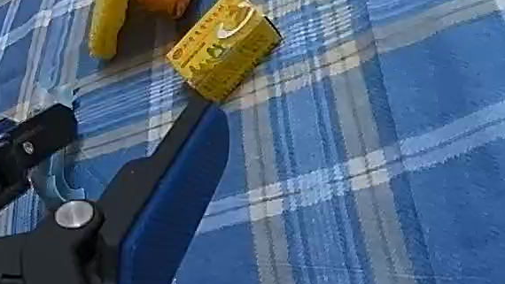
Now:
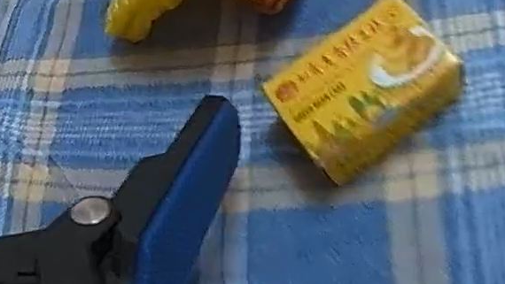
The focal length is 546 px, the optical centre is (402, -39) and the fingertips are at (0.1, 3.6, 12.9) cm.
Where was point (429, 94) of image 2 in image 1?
[250, 38]
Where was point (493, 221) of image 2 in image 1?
[297, 108]
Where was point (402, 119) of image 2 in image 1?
[237, 55]
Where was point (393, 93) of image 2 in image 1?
[228, 40]
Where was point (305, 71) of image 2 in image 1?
[186, 41]
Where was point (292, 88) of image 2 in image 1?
[180, 51]
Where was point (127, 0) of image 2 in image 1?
[96, 30]
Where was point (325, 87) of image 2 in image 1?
[196, 46]
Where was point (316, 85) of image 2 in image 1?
[192, 46]
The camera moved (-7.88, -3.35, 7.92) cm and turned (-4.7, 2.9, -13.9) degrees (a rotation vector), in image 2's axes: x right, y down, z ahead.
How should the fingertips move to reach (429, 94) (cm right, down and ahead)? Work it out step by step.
In image 1: (250, 38)
Lens distortion: small
Corrected for the turn = (250, 38) rotated by (4.7, -2.9, 13.9) degrees = (212, -48)
Parallax in x = 212 − 429 = -217 px
Pixels from centre = 212 − 402 = -190 px
Depth = (focal length × move right − pixels from centre × move ahead) / parallax = (546 × (-7.88) − (-190) × 7.92) / (-217) = (-4302.48 − (-1504.8)) / (-217) = -2797.68 / (-217) = 12.9 cm
Right of the camera = (x − centre x) × depth / focal length = (429 − 402) × 12.9 / 546 = 0.6 cm
Down from the camera = (y − centre y) × depth / focal length = (94 − (-39)) × 12.9 / 546 = 3.1 cm
From the fingertips = (right, down, depth) − fingertips = (0.6, 3.1, 12.9) − (0.1, 3.6, 12.9) = (0.5, -0.5, 0.0) cm
If I closed now, would that point be between the fingertips? yes
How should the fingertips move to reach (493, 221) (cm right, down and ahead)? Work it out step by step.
In image 1: (297, 108)
Lens distortion: large, but it mostly cancels out here
Corrected for the turn = (297, 108) rotated by (4.7, -2.9, 13.9) degrees = (243, 30)
Parallax in x = 243 − 493 = -250 px
Pixels from centre = 243 − 402 = -159 px
Depth = (focal length × move right − pixels from centre × move ahead) / parallax = (546 × (-7.88) − (-159) × 7.92) / (-250) = (-4302.48 − (-1259.28)) / (-250) = -3043.2 / (-250) = 12.2 cm
Right of the camera ≈ 2.2 cm
Down from the camera ≈ 6.4 cm
From the fingertips = (right, down, depth) − fingertips = (2.2, 6.4, 12.2) − (0.1, 3.6, 12.9) = (2.1, 2.8, -0.7) cm
If I closed now, would that point be between the fingertips? no
